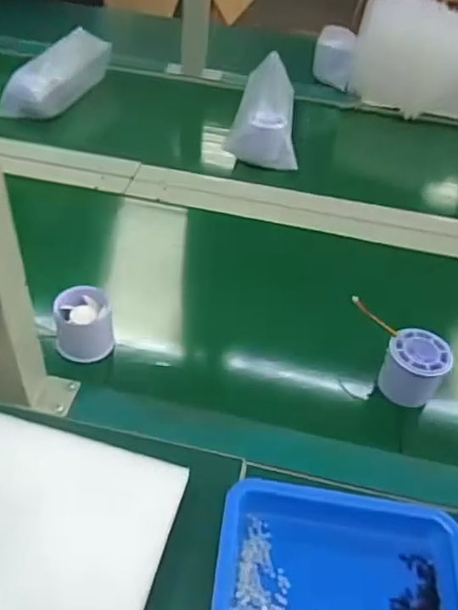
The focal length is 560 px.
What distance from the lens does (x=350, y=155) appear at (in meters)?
1.12

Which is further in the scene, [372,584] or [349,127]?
[349,127]

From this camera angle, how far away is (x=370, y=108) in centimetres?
98.1

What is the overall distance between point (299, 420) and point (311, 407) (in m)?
0.02

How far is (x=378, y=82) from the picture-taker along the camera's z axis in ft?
3.27

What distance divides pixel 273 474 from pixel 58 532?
174 millimetres

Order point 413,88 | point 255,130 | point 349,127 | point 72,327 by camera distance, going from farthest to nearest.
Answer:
1. point 349,127
2. point 413,88
3. point 255,130
4. point 72,327

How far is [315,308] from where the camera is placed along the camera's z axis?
2.561 feet

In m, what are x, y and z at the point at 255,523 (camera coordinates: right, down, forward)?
(0.020, 0.164, 0.416)

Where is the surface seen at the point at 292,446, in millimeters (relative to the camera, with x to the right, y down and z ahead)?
(63, 141, 555)

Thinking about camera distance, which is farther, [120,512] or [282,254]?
[282,254]

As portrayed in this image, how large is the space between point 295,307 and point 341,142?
1.529ft

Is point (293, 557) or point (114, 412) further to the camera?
point (114, 412)

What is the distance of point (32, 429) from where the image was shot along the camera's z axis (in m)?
0.42

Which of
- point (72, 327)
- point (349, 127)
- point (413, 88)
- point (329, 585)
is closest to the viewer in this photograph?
point (329, 585)

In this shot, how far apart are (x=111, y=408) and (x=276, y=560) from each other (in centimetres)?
23.6

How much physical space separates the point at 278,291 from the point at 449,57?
0.51 metres

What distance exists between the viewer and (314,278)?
0.78 m

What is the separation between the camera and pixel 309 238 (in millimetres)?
771

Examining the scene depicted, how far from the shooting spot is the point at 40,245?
0.74 meters

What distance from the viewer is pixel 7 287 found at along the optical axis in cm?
39.3

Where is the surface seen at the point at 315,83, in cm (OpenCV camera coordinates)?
(15.9, -40.9, 104.6)

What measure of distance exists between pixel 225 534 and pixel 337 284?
448 millimetres
